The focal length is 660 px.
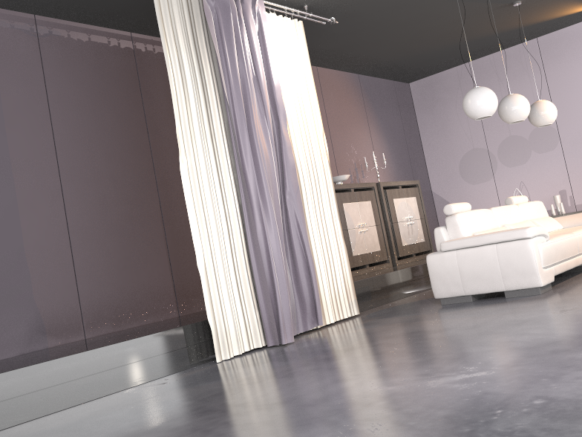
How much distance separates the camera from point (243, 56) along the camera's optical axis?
523 cm

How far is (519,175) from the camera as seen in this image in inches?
373

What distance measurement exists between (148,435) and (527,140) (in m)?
7.91

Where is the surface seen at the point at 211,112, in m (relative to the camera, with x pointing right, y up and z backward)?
(-0.62, 0.83, -5.11)

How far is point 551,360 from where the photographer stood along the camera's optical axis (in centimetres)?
287

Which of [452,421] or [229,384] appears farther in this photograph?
[229,384]

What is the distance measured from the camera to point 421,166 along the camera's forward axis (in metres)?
10.2

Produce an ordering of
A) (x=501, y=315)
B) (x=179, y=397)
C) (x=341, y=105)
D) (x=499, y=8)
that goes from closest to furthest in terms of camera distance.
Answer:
(x=179, y=397)
(x=501, y=315)
(x=499, y=8)
(x=341, y=105)

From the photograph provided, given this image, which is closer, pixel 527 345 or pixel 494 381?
pixel 494 381

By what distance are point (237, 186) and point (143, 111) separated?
4.98 ft

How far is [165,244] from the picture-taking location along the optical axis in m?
5.99

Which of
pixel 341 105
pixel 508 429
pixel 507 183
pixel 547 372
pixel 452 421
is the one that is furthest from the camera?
pixel 507 183

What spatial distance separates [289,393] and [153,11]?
391 centimetres

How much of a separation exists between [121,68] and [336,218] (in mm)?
2418

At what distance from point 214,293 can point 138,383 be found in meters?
0.84

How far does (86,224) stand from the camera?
5.37m

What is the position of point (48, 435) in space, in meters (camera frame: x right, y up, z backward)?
(-1.18, -1.06, -3.19)

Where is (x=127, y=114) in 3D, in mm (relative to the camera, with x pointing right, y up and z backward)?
(-1492, 951, -5913)

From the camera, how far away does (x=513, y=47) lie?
9392 mm

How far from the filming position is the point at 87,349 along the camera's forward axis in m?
4.12

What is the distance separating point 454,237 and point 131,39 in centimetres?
350

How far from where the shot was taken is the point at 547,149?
9.21 m

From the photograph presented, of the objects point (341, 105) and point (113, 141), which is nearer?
point (113, 141)
